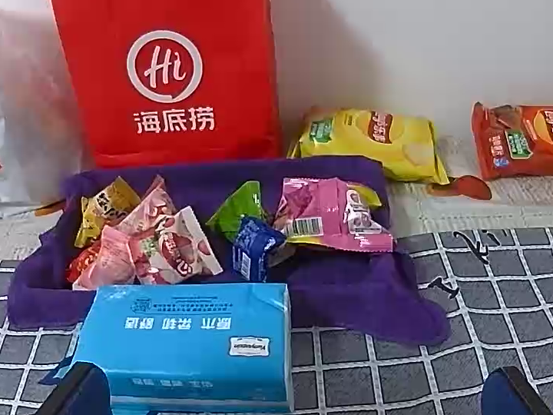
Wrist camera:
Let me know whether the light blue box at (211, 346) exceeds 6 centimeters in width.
Yep
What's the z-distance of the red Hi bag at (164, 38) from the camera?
447 millimeters
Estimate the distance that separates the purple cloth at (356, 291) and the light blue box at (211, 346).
124 millimeters
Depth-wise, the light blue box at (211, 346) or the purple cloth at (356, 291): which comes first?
The light blue box
